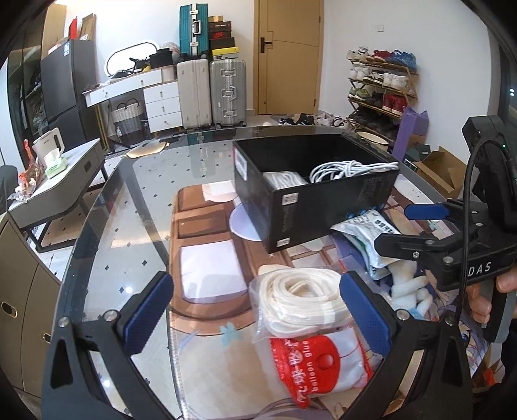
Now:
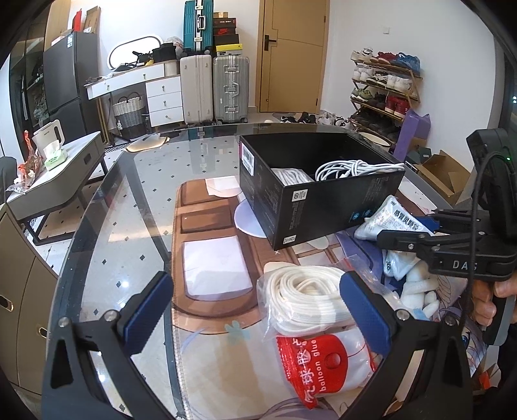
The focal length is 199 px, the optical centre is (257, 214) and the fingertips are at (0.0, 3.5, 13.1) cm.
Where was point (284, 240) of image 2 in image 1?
[277, 243]
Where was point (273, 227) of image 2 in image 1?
[266, 231]
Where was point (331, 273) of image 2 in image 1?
[324, 275]
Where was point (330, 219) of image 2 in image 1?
[324, 221]
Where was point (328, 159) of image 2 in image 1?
[322, 161]
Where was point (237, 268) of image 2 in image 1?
[231, 272]
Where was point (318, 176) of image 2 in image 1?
[313, 178]
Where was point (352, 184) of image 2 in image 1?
[344, 185]
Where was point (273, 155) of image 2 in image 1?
[265, 159]
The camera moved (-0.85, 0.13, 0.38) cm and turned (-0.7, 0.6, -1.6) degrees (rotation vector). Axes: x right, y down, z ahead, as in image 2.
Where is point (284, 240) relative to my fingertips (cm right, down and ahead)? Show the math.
Match in image 1: (277, 243)
Lens distortion: small
With the camera's turn undone = (277, 243) rotated by (0.7, -0.6, 1.6) degrees = (274, 241)
Shift in x = 274 - 284 = -10 px
Pixels from centre = 274 - 257 = 17 px
Depth = (focal length * move right - pixels from centre * move ahead) / shift = (199 * (-0.85) - 17 * 0.38) / (-10) = (-169.15 - 6.46) / (-10) = -175.61 / (-10) = 17.6 cm
Right of the camera = (x - centre x) * depth / focal length = (284 - 257) * 17.6 / 199 = 2.4 cm
Down from the camera = (y - centre y) * depth / focal length = (240 - 214) * 17.6 / 199 = 2.3 cm
From the fingertips = (right, down, depth) - fingertips = (2.4, 2.3, 17.6) - (0.0, 3.5, 13.1) = (2.4, -1.2, 4.5) cm
Would the fingertips close on that exact spot? no
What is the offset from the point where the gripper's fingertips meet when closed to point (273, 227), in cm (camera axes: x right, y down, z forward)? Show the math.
Match in image 1: (266, 231)
Lens distortion: small
With the camera's turn undone = (266, 231) rotated by (0.7, -0.6, 1.6) degrees = (263, 229)
Shift in x = 263 - 273 = -10 px
Pixels from centre = 263 - 257 = 6 px
Depth = (focal length * move right - pixels from centre * move ahead) / shift = (199 * (-0.85) - 6 * 0.38) / (-10) = (-169.15 - 2.28) / (-10) = -171.43 / (-10) = 17.1 cm
Right of the camera = (x - centre x) * depth / focal length = (273 - 257) * 17.1 / 199 = 1.4 cm
Down from the camera = (y - centre y) * depth / focal length = (227 - 214) * 17.1 / 199 = 1.1 cm
From the fingertips = (right, down, depth) - fingertips = (1.4, 1.1, 17.1) - (0.0, 3.5, 13.1) = (1.4, -2.4, 4.0) cm
Would the fingertips close on that exact spot? no
